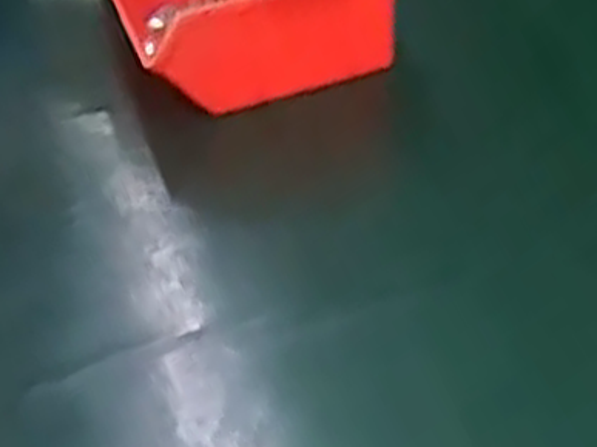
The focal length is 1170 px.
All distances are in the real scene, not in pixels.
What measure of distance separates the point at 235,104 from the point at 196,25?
5.2cm

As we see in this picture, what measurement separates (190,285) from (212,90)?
11.3cm

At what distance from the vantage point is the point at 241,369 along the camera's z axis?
1.440 ft

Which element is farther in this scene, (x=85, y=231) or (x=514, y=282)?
(x=85, y=231)

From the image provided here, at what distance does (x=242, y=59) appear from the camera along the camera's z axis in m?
0.54

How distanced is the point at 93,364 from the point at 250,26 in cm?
17.1

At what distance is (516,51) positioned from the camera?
0.61m

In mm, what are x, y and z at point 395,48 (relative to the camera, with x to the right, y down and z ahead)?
(48, -86, 574)

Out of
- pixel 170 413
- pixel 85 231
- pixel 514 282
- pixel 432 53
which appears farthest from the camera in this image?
pixel 432 53

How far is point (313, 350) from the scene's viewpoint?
44.3cm

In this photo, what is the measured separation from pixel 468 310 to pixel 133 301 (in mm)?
134

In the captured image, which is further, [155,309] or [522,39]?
[522,39]

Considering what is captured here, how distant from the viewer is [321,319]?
453 millimetres

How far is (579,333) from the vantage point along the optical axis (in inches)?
17.87

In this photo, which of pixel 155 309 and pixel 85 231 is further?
pixel 85 231

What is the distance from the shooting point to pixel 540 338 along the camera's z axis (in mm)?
451

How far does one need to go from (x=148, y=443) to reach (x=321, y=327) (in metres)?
0.08

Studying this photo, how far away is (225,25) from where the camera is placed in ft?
1.71

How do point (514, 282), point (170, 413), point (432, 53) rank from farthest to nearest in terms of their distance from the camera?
point (432, 53), point (514, 282), point (170, 413)

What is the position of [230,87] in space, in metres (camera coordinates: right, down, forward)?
(-0.032, -0.064, 0.545)

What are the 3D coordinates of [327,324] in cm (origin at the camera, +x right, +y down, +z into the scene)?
(1.1, 3.9, 45.2)

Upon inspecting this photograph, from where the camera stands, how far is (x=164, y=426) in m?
0.42

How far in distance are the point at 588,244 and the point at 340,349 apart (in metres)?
0.12
